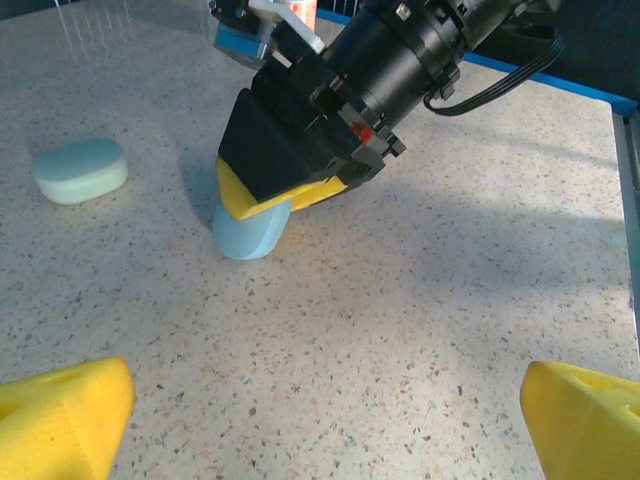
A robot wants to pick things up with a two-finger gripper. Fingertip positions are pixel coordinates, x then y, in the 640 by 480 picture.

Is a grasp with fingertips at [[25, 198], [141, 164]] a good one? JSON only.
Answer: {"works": true}

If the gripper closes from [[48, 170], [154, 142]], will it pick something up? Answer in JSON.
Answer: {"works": false, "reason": "slips"}

